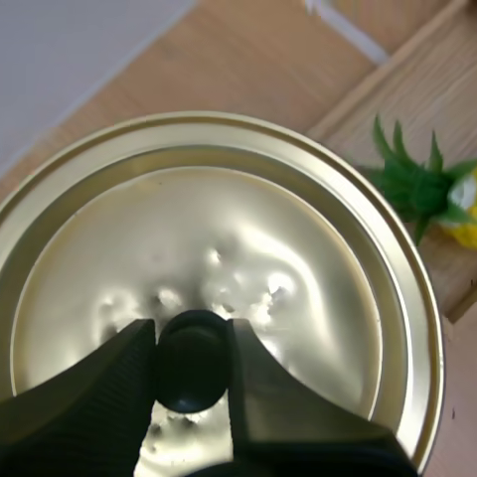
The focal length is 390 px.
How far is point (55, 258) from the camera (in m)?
0.15
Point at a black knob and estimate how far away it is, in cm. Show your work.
Position in the image: (192, 376)
Edges: (192, 310), (192, 413)
Size in the image = 413 − 310 = 103 px
Real size ≈ 3.1 cm
Depth = focal length × real size / size in the image = 390 × 3.1 / 103 = 11.7 cm
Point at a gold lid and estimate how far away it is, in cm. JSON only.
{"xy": [206, 238], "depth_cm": 15.0}
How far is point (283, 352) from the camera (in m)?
0.14
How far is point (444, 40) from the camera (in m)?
0.31
